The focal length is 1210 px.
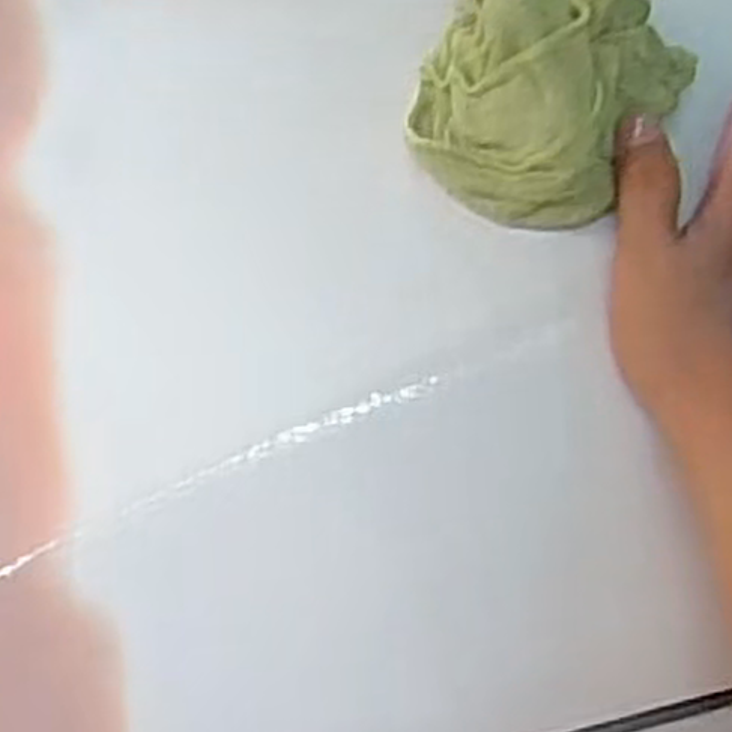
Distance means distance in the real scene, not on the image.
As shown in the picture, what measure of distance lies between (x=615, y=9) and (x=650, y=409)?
0.15 m

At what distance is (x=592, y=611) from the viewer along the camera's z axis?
1.431 feet

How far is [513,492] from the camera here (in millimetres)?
450

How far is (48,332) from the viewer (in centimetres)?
41.8

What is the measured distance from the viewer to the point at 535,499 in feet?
1.47

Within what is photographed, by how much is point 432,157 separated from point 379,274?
5.3cm

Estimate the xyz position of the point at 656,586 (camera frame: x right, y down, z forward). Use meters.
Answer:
(0.101, 0.077, 0.434)

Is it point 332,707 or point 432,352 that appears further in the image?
point 432,352

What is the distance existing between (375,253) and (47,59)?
0.15m

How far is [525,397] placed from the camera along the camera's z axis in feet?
1.50

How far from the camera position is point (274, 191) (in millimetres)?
469

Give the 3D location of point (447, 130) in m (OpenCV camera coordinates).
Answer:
(0.032, -0.094, 0.475)

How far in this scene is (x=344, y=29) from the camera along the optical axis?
0.50 m

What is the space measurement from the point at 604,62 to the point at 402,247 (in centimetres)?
10.5

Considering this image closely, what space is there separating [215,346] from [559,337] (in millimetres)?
131

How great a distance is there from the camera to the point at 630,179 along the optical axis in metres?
0.47

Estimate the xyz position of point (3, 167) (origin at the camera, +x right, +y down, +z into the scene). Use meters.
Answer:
(-0.135, -0.074, 0.440)

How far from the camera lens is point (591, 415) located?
458mm

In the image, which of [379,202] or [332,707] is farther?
[379,202]

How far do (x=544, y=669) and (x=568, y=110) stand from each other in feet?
0.67
